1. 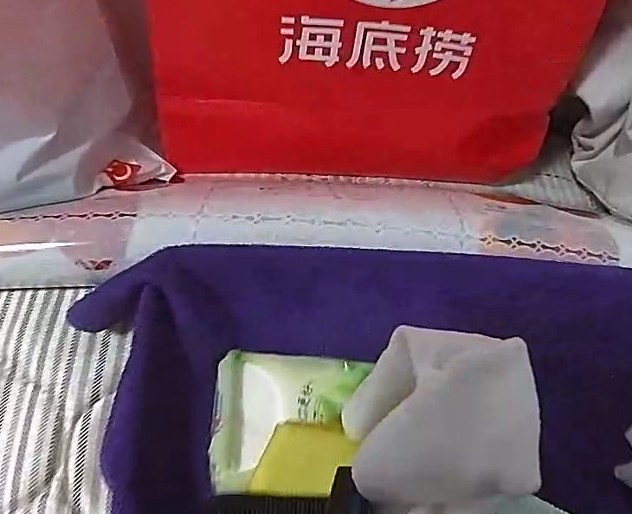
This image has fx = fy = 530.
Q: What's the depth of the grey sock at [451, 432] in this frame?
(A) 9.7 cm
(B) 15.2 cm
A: (A)
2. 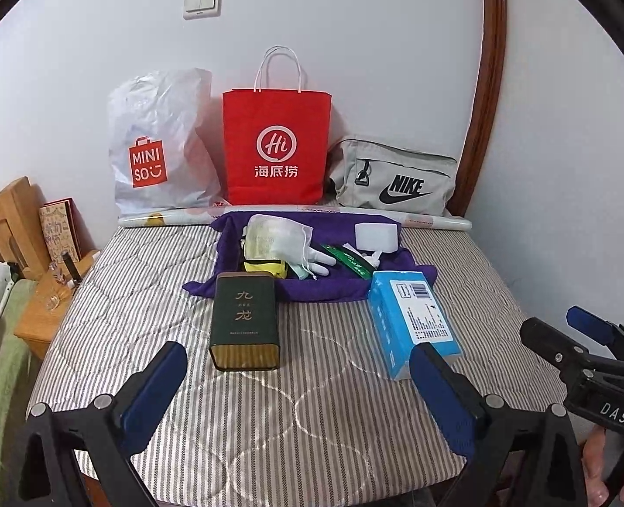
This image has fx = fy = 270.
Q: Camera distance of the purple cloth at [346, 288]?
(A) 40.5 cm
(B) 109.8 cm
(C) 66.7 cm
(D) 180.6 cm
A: (A)
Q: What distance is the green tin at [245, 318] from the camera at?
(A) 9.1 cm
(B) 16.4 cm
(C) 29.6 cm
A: (C)
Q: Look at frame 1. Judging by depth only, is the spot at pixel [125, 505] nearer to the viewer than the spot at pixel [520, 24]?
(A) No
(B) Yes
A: (B)
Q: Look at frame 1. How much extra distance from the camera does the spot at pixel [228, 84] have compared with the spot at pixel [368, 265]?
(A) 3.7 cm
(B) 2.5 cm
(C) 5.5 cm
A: (A)
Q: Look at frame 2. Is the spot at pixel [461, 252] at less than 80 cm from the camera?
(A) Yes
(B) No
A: (A)
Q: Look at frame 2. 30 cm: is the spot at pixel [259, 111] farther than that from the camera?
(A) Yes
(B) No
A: (A)
